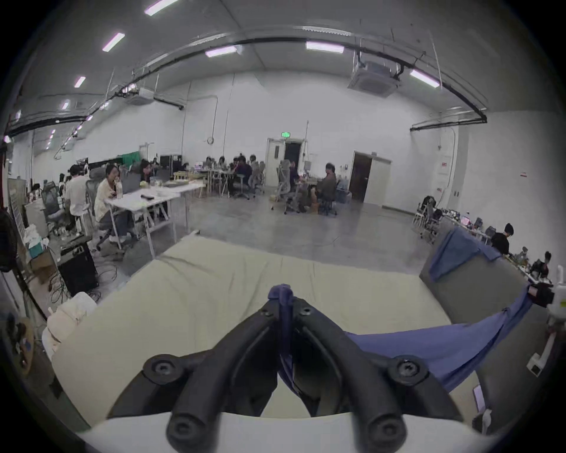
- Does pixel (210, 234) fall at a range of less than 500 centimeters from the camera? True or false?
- True.
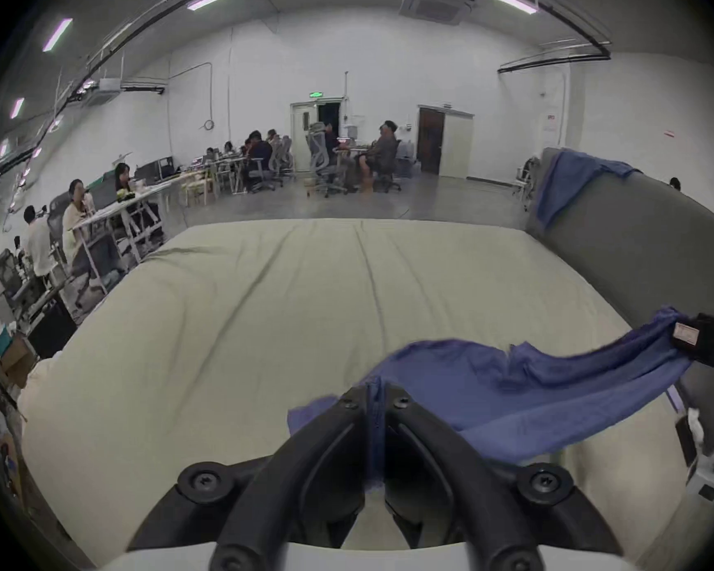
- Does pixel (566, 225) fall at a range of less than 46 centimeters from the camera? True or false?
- False.
